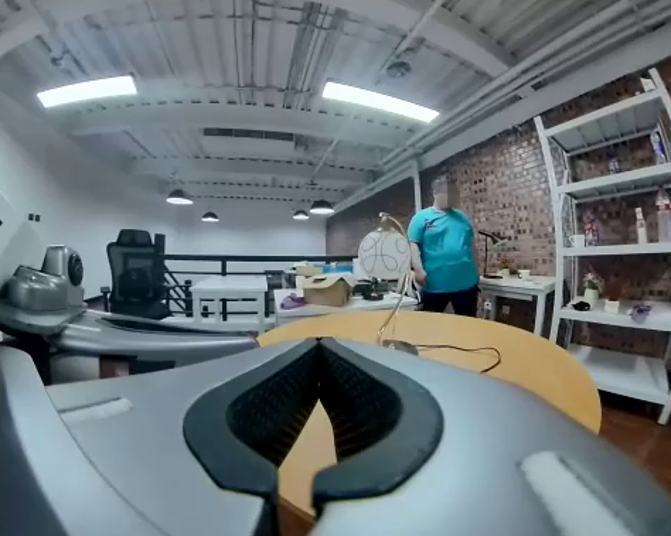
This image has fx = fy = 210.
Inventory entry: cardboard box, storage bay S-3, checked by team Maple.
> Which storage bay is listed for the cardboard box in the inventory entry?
The cardboard box is listed in storage bay S-3.
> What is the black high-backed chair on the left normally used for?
Sitting at a desk
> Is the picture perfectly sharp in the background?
No, the background looks somewhat soft and lacks fine detail.
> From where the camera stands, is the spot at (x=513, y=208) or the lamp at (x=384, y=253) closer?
the lamp at (x=384, y=253)
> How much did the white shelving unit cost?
Can't tell from the photo
